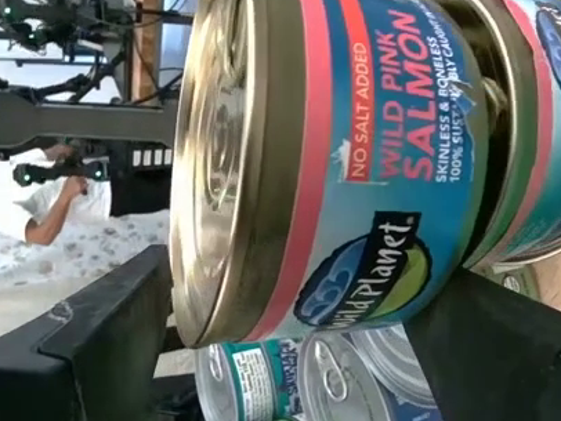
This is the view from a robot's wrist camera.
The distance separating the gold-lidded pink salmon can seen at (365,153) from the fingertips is 1.9 in.
